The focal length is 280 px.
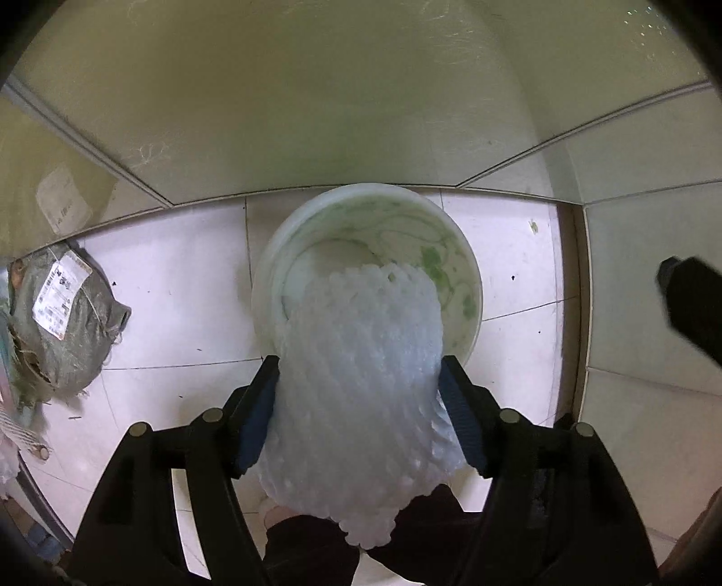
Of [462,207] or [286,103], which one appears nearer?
[286,103]

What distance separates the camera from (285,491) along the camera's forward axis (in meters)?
0.09

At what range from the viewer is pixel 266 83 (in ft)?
0.34

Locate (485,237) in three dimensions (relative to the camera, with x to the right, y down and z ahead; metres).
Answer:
(0.203, -0.089, 0.419)

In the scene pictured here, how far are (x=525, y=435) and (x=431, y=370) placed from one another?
5.0cm

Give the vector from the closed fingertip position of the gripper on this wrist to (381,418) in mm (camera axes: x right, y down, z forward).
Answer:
(7, 12, -36)

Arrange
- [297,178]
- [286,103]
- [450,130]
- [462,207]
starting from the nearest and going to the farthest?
[286,103], [450,130], [297,178], [462,207]

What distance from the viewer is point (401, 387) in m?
0.10

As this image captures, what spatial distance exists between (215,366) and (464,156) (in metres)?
0.38

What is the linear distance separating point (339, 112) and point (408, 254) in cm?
17.6

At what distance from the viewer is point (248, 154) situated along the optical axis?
18.2 centimetres

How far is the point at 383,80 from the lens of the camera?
0.380 feet

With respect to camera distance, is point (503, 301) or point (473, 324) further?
point (503, 301)

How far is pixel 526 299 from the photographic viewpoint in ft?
1.50

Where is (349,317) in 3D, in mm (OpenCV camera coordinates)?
(-5, 10, 109)

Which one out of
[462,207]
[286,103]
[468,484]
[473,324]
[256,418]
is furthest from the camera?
[468,484]

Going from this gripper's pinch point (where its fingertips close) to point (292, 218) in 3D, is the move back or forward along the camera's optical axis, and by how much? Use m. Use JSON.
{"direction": "forward", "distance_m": 0.042}

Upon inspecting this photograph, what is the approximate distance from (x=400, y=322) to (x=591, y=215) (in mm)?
546

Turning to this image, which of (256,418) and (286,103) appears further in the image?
(286,103)

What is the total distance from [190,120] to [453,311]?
26.2cm

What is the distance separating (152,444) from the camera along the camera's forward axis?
5.5 cm

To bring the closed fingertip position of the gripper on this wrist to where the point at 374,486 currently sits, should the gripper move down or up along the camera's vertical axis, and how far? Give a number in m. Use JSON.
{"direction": "down", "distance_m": 0.039}

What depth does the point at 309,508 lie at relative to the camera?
0.08m

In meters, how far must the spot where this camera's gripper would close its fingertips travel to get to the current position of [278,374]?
0.04

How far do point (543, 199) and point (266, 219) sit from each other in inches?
19.92

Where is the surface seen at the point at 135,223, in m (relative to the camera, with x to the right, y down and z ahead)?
(-0.315, -0.095, 0.282)

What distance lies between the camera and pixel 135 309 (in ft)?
0.94
